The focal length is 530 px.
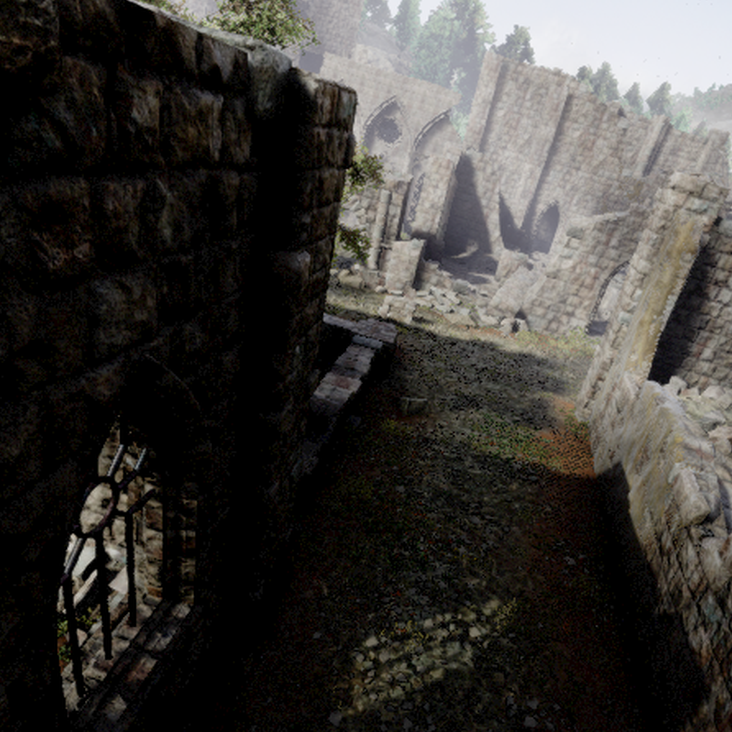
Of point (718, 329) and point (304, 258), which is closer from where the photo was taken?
point (304, 258)

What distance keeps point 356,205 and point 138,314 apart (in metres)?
22.6

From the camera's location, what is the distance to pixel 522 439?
13.9 meters

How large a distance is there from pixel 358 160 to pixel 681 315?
981 cm

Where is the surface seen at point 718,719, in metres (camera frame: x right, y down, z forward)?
(4.06, 4.06, 5.23)

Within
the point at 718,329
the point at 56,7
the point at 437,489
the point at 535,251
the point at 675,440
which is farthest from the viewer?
the point at 535,251

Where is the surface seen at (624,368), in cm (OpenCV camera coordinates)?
(704, 8, 1356)

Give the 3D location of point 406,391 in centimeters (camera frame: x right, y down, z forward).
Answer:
(129, 81, 1559)

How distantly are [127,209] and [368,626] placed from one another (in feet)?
21.3

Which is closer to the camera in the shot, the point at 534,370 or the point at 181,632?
the point at 181,632

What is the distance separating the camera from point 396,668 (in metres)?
6.80

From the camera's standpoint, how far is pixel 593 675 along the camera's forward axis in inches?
282

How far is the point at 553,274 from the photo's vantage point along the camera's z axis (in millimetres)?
23498

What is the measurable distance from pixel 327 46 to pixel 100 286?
63.3 m

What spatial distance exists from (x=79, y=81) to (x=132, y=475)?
9.42ft

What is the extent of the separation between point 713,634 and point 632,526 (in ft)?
11.6

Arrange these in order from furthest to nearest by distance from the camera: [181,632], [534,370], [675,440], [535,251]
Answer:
[535,251], [534,370], [675,440], [181,632]

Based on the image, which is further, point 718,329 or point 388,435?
point 718,329

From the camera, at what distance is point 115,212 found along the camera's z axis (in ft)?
9.65

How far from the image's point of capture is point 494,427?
14279mm

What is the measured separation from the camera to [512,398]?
16553 mm

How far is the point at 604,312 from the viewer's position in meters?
27.8

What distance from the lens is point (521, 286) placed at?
25.8 m
